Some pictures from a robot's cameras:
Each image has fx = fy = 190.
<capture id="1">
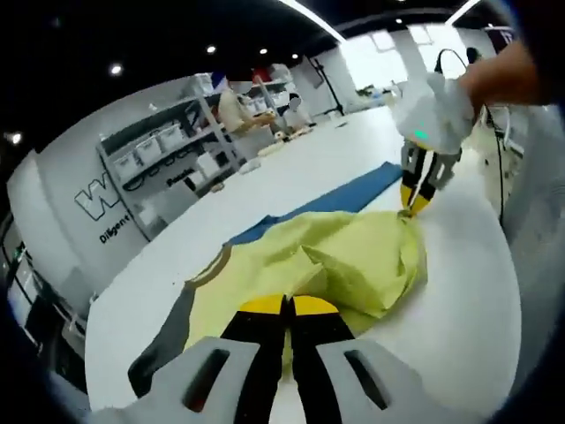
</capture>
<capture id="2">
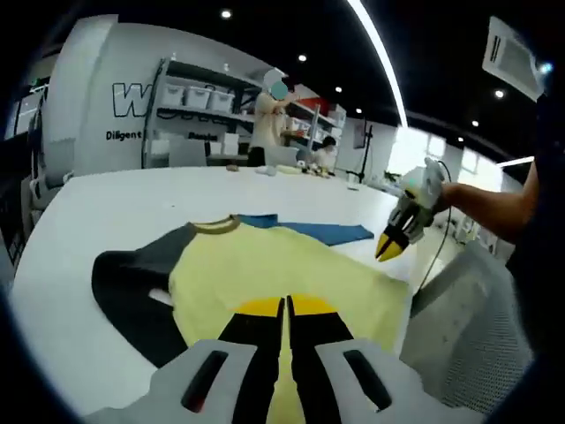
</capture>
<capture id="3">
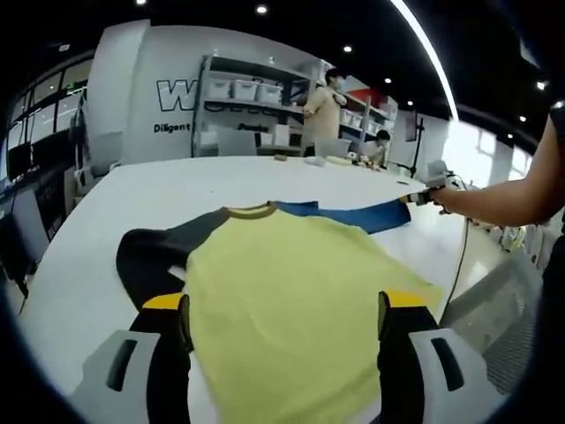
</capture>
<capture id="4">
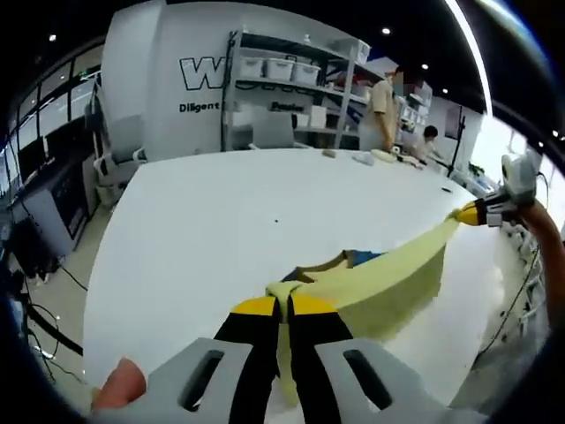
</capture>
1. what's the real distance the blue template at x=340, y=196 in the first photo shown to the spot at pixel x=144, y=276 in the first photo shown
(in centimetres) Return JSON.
{"answer_cm": 64.7}
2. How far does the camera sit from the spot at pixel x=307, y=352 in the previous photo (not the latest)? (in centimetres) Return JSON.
{"answer_cm": 15.5}
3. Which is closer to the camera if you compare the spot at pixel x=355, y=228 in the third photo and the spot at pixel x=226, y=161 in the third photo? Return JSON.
{"answer": "spot at pixel x=355, y=228 in the third photo"}
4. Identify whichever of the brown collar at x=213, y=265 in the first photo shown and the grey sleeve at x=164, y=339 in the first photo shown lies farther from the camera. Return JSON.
{"answer": "brown collar"}
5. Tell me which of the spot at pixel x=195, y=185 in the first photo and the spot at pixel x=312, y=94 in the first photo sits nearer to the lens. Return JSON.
{"answer": "spot at pixel x=195, y=185 in the first photo"}
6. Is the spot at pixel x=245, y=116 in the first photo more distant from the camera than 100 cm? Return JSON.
{"answer": true}
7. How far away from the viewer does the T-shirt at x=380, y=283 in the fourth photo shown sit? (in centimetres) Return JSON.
{"answer_cm": 12.9}
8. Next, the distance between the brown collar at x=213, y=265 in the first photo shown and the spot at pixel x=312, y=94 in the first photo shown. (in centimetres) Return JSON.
{"answer_cm": 583.7}
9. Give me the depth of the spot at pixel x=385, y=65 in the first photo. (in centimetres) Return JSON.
{"answer_cm": 316.9}
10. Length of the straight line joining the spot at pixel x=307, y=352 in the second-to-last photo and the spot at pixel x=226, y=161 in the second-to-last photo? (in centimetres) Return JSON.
{"answer_cm": 95.3}
